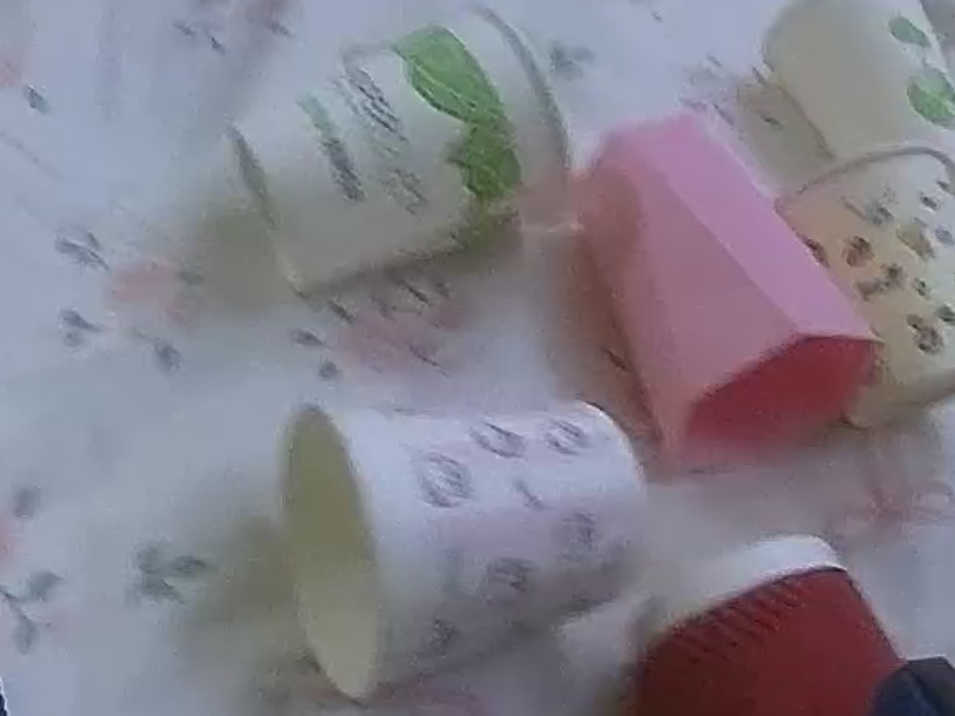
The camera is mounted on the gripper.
**How much is the distance from the white patterned cup at (x=440, y=537) to the pink cup at (x=744, y=343) (cm)?**
10.0 cm

**Does the white patterned cup at (x=440, y=537) fit in 4 cm of space side to side? (yes/no)**
no

**I'd like the distance from the camera to the pink cup at (x=744, y=343). Use cm.**
25.6 cm

